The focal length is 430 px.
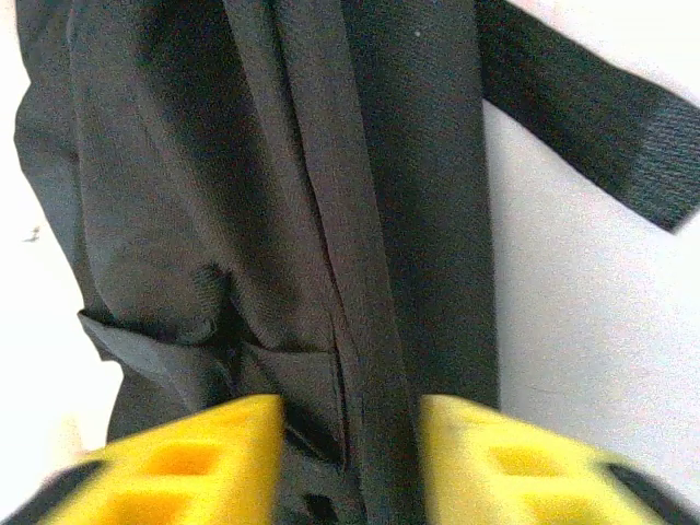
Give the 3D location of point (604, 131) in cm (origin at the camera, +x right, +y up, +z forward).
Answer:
(7.1, 3.6, 11.8)

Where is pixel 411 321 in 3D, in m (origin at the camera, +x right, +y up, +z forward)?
(0.022, -0.020, 0.146)

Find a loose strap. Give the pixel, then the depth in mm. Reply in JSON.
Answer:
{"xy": [591, 109], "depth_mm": 119}

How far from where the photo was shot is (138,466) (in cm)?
6.4

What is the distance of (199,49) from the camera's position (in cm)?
16.1

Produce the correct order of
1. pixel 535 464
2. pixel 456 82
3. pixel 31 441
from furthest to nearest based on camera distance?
pixel 31 441, pixel 456 82, pixel 535 464

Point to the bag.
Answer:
[275,164]

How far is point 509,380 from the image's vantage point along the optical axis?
0.495 feet

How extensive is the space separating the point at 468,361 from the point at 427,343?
0.01 meters

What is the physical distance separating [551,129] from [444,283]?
0.06 meters

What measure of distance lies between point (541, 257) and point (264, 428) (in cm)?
10.1

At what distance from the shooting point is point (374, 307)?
0.331ft

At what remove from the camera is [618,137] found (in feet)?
0.38

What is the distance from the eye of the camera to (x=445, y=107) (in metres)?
0.13

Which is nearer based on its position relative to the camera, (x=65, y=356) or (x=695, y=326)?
(x=695, y=326)

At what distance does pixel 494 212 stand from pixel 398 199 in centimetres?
3.3

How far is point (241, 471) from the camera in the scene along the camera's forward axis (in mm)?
65

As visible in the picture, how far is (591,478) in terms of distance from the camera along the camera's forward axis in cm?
6.0

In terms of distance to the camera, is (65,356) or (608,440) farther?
(65,356)
